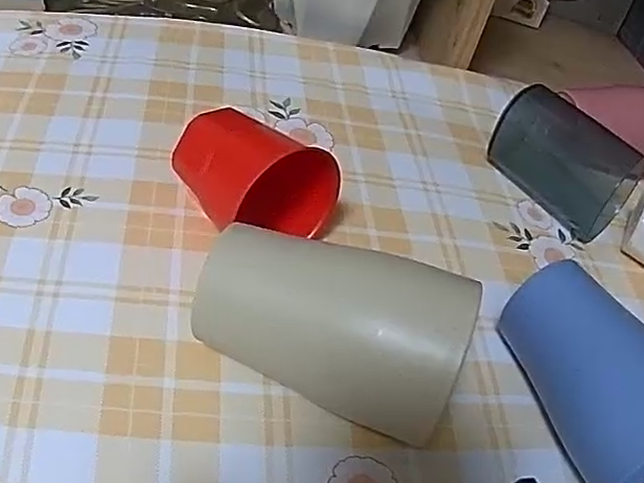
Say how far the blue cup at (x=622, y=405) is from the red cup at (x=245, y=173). About 19.1 cm
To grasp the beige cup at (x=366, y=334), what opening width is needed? About 6.2 cm
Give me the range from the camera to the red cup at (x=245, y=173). About 28.1 cm
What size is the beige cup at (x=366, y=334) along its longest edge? About 10.4 cm
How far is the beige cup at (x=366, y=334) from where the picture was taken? About 23.0 cm
